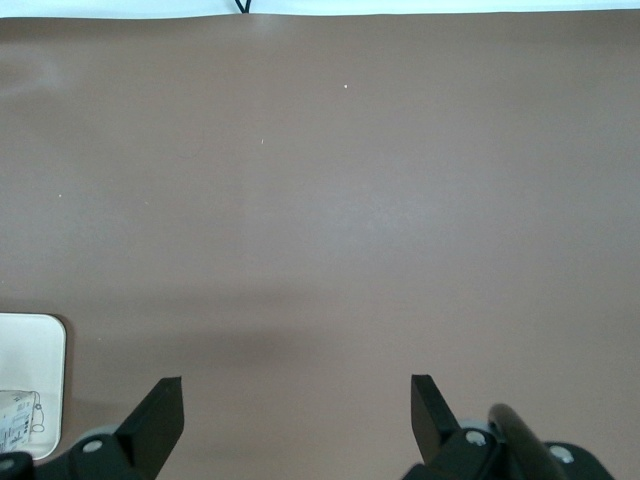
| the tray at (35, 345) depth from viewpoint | 58.8 cm |
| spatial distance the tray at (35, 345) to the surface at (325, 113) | 57.2 cm |
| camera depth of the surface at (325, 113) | 60.4 cm |
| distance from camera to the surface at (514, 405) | 59.7 cm |
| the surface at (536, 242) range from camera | 60.2 cm |
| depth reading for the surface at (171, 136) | 60.2 cm |
